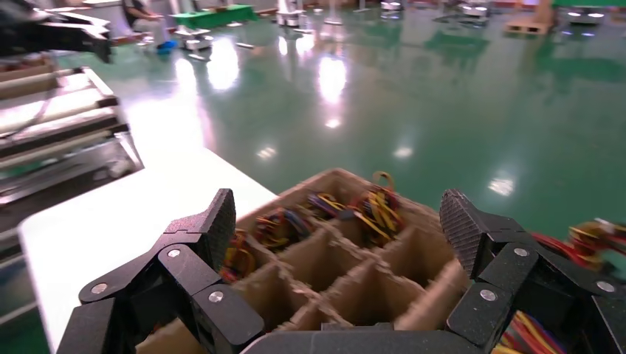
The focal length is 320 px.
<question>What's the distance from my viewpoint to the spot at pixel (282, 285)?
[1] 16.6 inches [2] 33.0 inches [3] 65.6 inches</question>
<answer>1</answer>
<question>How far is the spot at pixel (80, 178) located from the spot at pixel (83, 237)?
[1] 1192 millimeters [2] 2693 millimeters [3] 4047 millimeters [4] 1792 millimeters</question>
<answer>1</answer>
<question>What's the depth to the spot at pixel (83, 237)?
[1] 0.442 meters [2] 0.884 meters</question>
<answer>2</answer>
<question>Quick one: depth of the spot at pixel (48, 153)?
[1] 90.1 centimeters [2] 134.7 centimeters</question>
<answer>2</answer>
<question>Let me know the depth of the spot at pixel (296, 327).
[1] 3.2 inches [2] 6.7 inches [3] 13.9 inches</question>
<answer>3</answer>
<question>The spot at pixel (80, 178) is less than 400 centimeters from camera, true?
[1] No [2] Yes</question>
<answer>2</answer>
